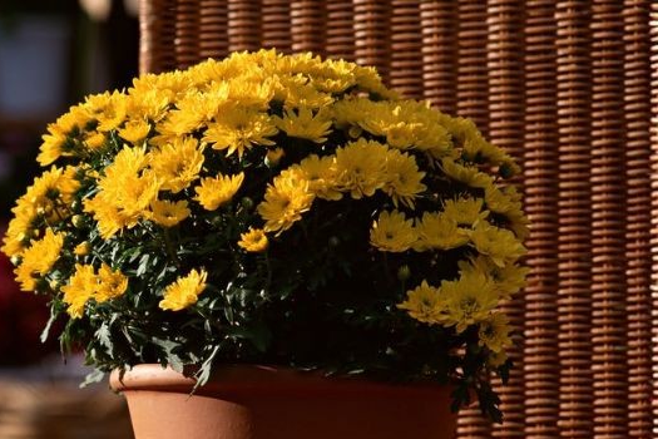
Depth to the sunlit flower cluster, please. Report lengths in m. roughly 1.33 m
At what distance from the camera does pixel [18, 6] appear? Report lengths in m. roughly 3.55 m
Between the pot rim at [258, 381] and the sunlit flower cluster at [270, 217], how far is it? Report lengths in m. roughly 0.10 m
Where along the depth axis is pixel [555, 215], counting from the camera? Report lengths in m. roughly 1.63 m
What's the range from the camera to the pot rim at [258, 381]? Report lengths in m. roughly 1.36 m
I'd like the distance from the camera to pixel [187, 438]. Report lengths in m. roughly 1.39 m
